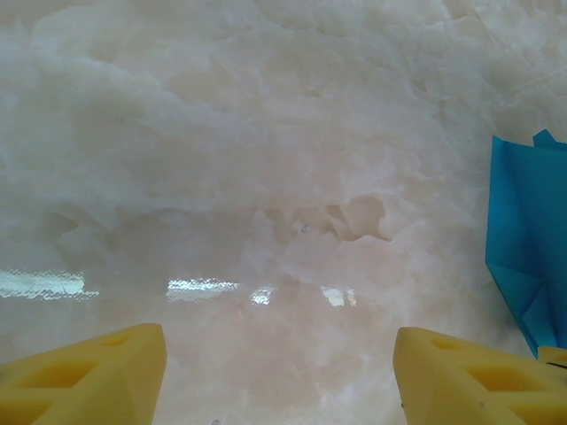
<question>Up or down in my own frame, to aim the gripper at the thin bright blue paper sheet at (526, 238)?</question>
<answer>down</answer>
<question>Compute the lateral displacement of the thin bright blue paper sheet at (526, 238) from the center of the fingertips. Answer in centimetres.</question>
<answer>right: 17.8</answer>
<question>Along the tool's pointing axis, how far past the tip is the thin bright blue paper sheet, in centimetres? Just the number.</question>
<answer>14.9</answer>
